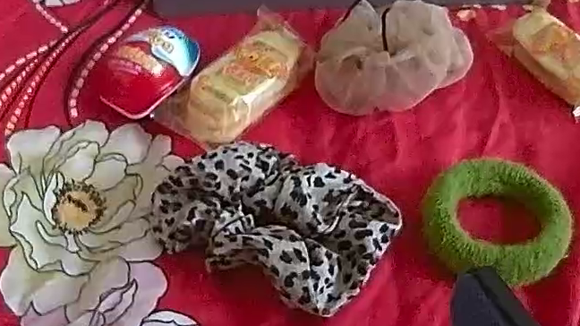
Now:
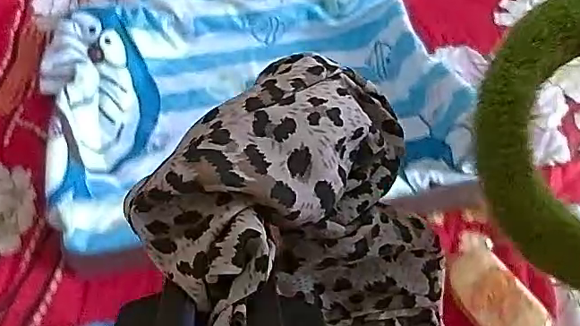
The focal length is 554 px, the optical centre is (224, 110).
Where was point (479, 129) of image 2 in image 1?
moved
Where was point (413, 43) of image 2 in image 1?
out of view
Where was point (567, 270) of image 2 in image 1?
moved
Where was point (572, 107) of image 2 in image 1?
out of view
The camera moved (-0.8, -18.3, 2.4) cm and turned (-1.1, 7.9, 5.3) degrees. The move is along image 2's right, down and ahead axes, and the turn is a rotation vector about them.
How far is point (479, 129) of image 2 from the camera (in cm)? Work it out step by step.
Match in image 1: it moved, so can't triangulate
Depth ≈ 11.8 cm
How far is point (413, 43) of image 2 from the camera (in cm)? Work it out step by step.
Match in image 1: out of view, so can't triangulate
Depth ≈ 43.5 cm
